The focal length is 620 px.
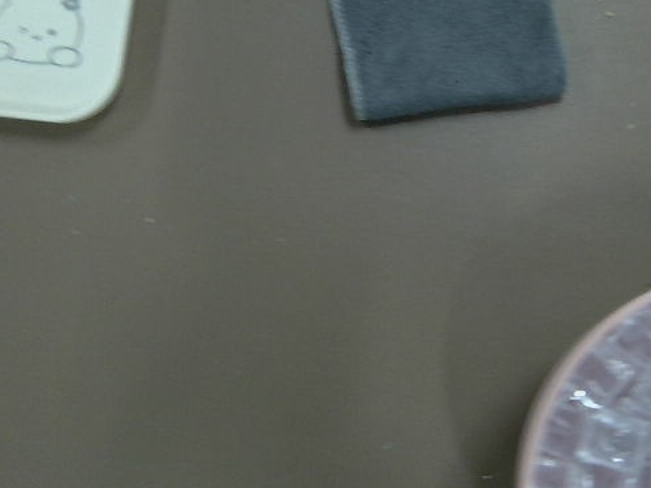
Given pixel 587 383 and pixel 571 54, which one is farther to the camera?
pixel 571 54

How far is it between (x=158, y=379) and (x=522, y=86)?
259 mm

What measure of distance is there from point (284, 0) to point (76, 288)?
8.04 inches

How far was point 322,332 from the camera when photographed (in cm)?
34.1

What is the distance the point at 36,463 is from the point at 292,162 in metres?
0.214

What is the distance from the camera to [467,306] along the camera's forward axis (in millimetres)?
337

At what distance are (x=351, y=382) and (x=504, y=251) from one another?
11.1 centimetres

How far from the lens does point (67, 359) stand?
34.9 centimetres

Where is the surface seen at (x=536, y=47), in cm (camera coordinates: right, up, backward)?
(11.9, 11.1, -33.9)

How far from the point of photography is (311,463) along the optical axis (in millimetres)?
334

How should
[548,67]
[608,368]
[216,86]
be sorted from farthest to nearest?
[216,86]
[548,67]
[608,368]

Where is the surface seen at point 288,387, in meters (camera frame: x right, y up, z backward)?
(-0.020, -0.078, -0.339)

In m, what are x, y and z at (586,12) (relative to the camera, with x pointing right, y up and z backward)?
(0.153, 0.136, -0.350)

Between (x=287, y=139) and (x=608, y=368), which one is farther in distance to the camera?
(x=287, y=139)

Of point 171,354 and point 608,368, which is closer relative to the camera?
point 608,368

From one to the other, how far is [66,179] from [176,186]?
0.064 m

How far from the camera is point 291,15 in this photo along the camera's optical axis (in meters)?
0.362

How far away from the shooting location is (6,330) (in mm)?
354

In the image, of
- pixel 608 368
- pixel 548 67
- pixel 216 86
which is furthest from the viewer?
pixel 216 86

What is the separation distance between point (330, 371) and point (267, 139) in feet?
0.444

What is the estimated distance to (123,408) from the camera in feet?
1.129

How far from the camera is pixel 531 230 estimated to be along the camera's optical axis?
0.339 metres

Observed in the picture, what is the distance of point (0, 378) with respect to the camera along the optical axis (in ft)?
1.151
